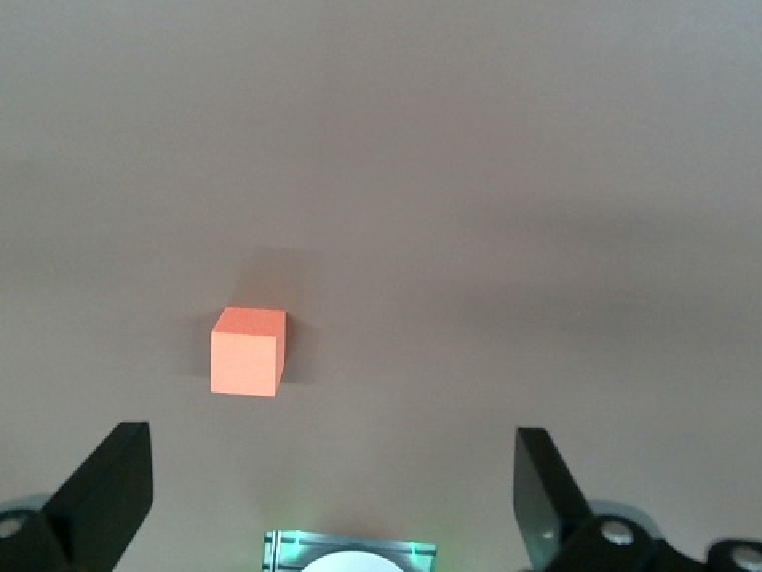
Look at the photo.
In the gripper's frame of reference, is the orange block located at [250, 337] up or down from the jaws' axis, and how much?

down: 0.100 metres

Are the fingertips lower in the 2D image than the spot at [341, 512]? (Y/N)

N

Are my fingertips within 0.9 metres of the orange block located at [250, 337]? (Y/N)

Y

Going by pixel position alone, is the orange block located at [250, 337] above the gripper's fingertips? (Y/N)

Y

